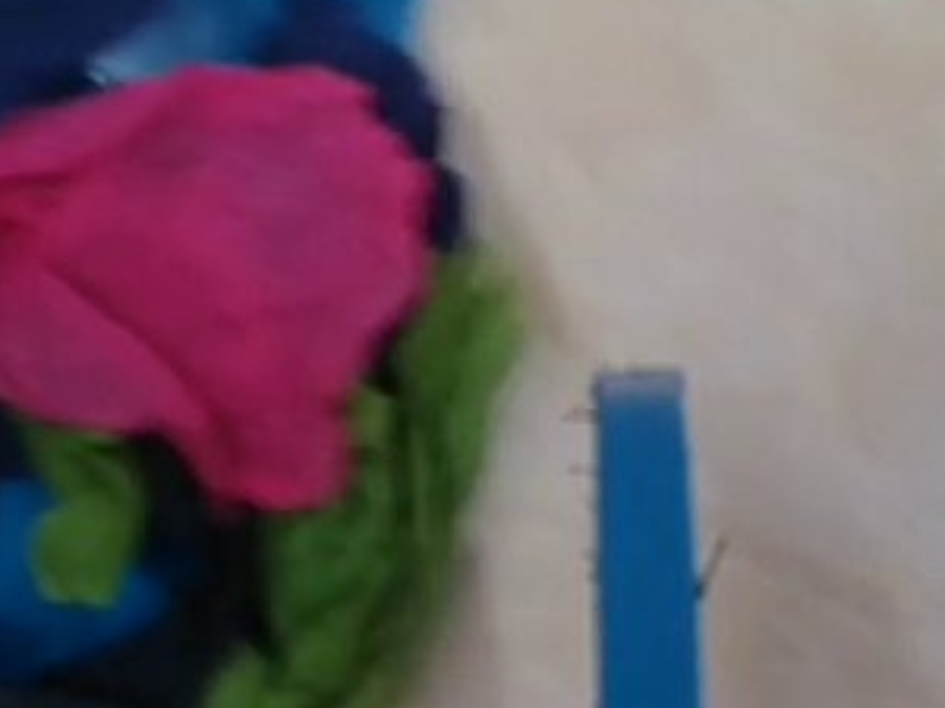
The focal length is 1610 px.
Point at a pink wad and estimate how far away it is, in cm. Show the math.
Pixel: (184, 259)
Endpoints: (86, 425), (246, 69)
Apparent span = √((246 − 86)² + (425 − 69)²) = 390 px
Real span ≈ 4.6 cm
Distance = focal length × real span / apparent span = 1610 × 4.6 / 390 = 19.0 cm
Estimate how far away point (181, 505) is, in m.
0.194
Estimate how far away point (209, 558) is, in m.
0.200
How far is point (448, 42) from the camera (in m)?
0.238
